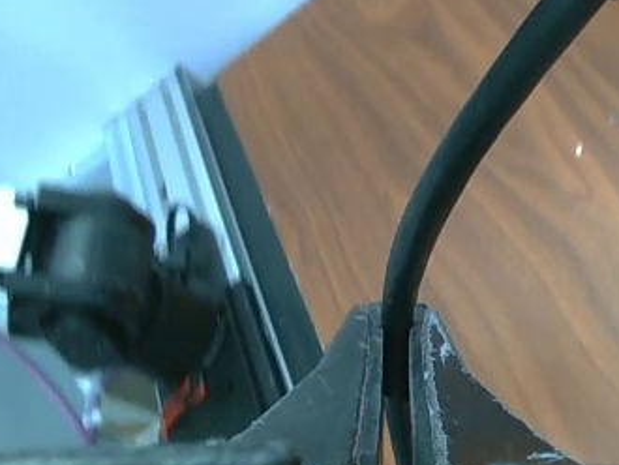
additional distance the surface at (x=332, y=117) beyond the surface at (x=432, y=216) (cm) ... 44.2
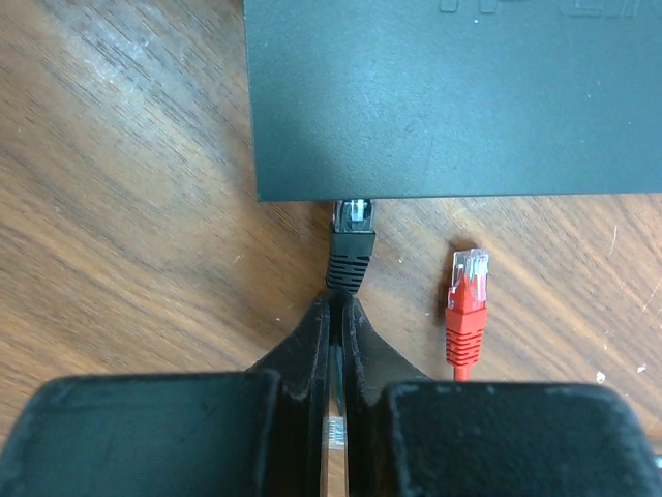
additional distance the surface at (x=455, y=363) beyond the surface at (x=369, y=234) (cm) ... 2.0
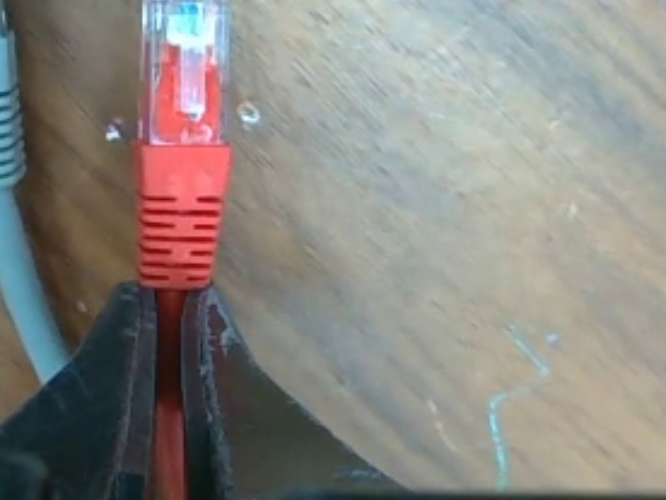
additional distance the surface at (x=626, y=397) beyond the surface at (x=61, y=421) (cm) ... 9.6
